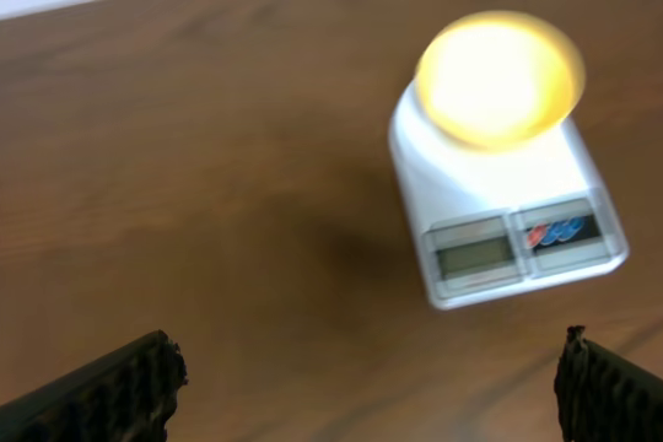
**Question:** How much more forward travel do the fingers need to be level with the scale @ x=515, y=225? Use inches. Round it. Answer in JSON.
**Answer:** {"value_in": 8}

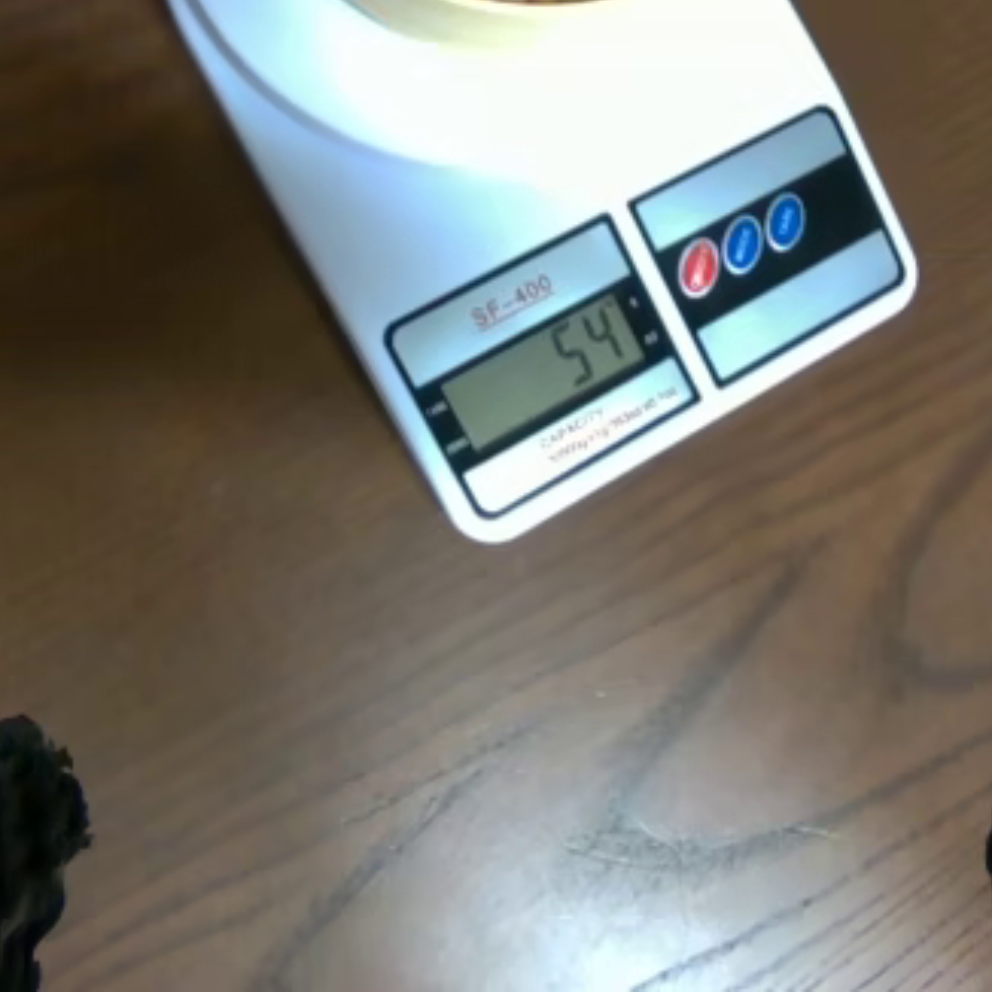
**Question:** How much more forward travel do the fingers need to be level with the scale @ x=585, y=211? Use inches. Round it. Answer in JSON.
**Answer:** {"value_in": 7}

